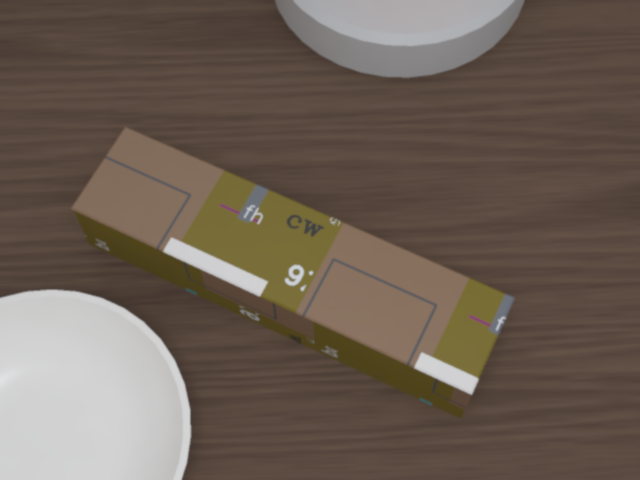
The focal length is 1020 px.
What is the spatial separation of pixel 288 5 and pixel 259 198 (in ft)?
0.392

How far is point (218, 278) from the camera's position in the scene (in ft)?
1.426

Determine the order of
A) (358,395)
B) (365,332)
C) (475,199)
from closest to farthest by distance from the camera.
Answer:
(365,332)
(358,395)
(475,199)

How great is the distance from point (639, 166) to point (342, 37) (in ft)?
0.519

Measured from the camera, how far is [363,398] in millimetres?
450

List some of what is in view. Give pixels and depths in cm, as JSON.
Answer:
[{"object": "box", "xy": [293, 270], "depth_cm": 43.3}]

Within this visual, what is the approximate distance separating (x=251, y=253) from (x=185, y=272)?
34 millimetres

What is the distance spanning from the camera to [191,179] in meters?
0.452

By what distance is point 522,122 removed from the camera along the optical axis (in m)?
0.509

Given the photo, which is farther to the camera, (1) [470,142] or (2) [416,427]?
(1) [470,142]

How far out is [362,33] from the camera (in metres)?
0.492

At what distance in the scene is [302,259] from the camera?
0.435m

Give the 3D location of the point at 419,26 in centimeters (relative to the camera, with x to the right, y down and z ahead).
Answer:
(4.8, -10.3, 49.1)

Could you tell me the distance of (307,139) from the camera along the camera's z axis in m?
0.506

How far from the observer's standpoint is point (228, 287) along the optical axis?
439 millimetres

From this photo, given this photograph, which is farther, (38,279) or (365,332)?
(38,279)

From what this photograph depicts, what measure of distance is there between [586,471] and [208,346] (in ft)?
0.571

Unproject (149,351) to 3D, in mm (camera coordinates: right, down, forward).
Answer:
(-73, 48, 437)
